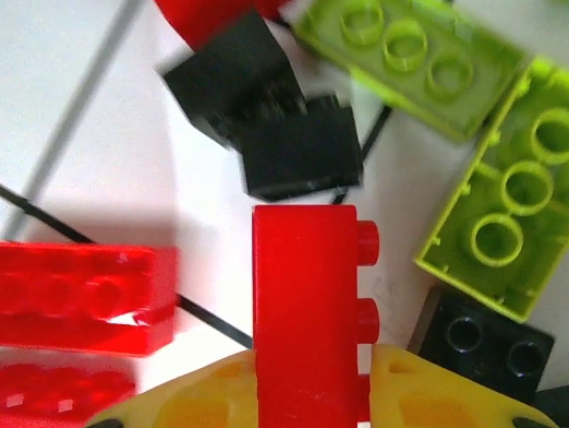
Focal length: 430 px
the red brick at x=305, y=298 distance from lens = 88 millimeters
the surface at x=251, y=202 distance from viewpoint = 145 millimeters
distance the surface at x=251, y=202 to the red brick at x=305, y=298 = 63 millimeters
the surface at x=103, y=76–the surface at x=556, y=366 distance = 179 millimeters
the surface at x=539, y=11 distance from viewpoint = 133 millimeters
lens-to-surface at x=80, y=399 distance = 132 millimeters
